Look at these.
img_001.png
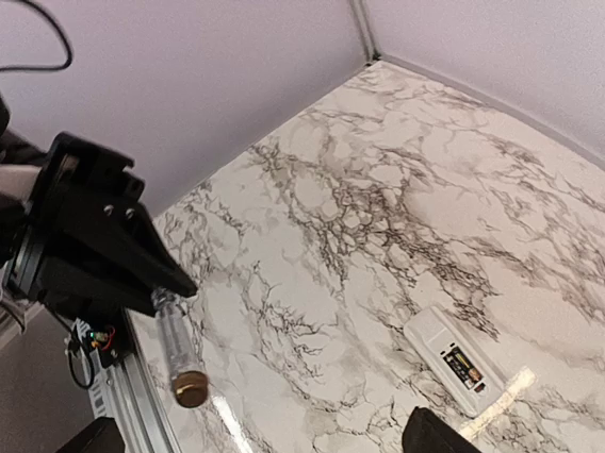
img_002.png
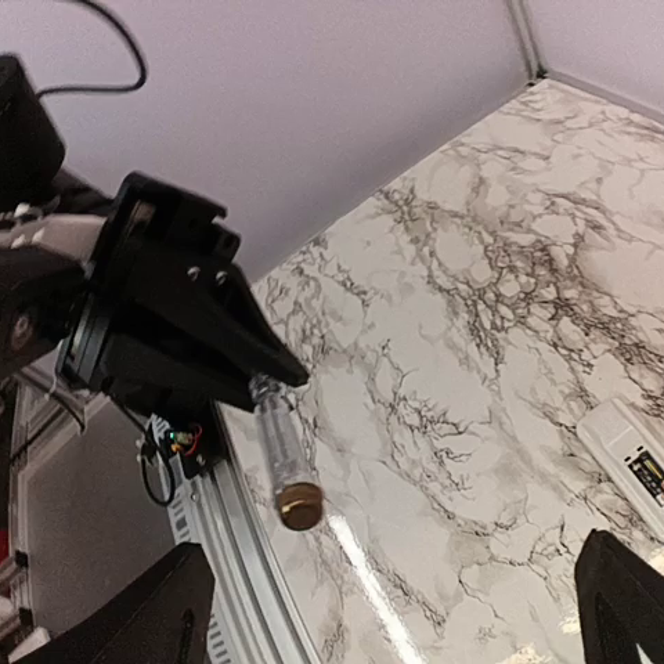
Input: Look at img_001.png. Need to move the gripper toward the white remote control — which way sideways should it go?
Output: right
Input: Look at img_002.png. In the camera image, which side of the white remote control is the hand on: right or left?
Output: left
